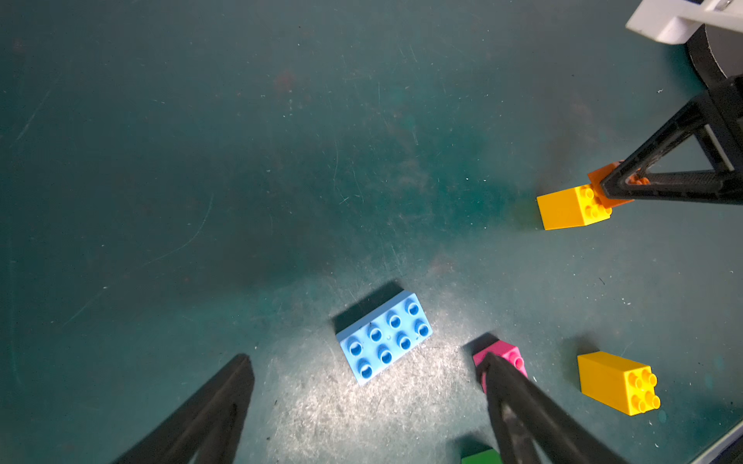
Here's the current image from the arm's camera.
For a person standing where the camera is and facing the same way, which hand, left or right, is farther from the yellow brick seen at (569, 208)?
left

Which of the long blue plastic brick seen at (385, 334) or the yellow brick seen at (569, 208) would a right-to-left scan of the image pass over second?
the long blue plastic brick

